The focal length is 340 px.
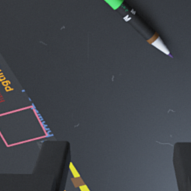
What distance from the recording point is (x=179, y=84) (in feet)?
1.206

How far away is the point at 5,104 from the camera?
39.8 cm

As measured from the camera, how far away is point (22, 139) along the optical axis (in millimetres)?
422

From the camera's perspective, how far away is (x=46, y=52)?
360mm

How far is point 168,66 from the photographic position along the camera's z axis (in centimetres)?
35.8

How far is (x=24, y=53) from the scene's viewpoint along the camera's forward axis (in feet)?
1.190

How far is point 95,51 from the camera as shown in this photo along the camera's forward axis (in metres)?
0.355

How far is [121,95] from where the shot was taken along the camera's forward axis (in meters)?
0.380
